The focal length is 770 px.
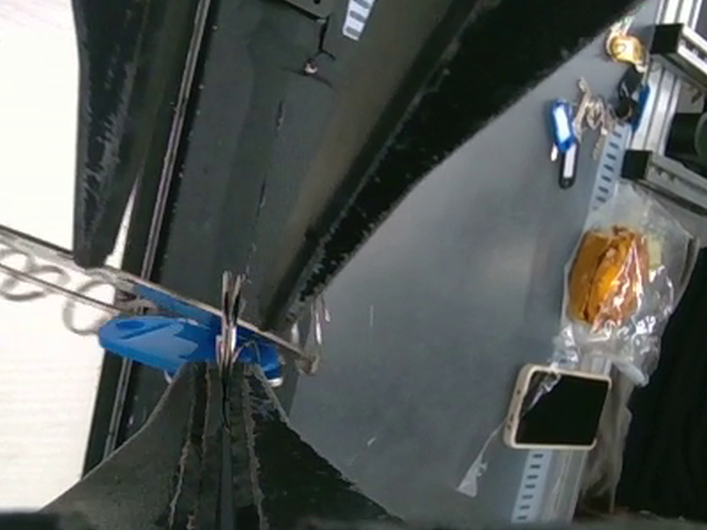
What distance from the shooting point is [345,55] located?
0.520 metres

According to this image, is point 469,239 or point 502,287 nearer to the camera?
point 469,239

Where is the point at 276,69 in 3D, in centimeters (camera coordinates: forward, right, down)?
(48.3, -5.0, -12.2)

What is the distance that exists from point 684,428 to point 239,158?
0.812 meters

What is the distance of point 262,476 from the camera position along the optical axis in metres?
0.087

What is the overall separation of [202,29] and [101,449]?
10.05 inches

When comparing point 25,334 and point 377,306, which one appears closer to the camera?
point 25,334

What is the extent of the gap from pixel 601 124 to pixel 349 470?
40.9 cm

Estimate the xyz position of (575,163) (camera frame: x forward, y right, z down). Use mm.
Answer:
(743, 199, -93)

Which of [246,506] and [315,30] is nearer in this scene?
[246,506]

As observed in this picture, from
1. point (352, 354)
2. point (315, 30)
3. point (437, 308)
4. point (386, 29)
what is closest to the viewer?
point (386, 29)

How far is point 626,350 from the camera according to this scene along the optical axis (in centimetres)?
80.4

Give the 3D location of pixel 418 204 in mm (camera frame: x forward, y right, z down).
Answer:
(602, 47, -46)

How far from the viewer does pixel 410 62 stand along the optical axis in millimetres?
91

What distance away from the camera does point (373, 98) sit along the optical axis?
0.324 ft

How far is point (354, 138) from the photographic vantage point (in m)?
0.103

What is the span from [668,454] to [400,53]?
107.6cm

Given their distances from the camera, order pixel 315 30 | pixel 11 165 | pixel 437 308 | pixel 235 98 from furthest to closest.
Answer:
1. pixel 437 308
2. pixel 315 30
3. pixel 235 98
4. pixel 11 165

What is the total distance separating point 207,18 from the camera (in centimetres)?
44.6

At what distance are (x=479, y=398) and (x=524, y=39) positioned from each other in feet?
2.104

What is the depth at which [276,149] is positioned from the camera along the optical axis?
0.494m

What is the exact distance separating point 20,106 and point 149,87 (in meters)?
0.316

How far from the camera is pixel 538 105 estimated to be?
691 mm
